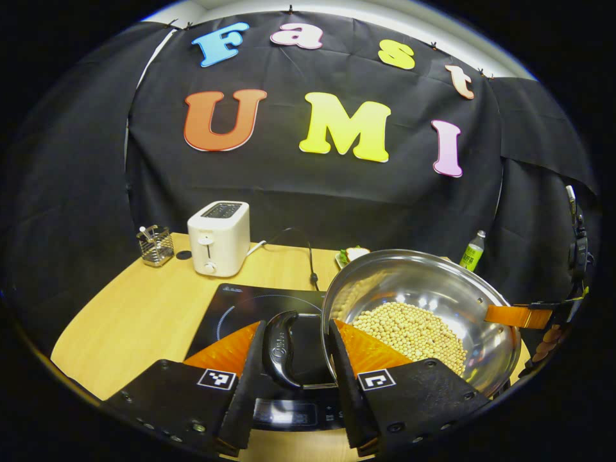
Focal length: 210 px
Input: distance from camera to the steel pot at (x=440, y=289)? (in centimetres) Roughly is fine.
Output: about 25 centimeters
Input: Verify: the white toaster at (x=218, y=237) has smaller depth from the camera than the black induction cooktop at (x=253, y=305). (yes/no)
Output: no
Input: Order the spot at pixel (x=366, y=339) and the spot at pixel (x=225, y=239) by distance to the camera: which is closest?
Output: the spot at pixel (x=366, y=339)
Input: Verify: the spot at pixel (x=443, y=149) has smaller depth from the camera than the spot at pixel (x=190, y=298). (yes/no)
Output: no
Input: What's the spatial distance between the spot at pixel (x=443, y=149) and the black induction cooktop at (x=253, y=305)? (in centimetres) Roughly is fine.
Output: about 94 centimeters
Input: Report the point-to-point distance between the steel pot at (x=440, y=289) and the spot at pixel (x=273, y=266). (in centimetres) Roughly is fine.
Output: about 45 centimeters
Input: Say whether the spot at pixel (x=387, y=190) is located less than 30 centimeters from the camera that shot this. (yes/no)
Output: no
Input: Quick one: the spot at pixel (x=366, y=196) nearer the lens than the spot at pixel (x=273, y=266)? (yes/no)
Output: no
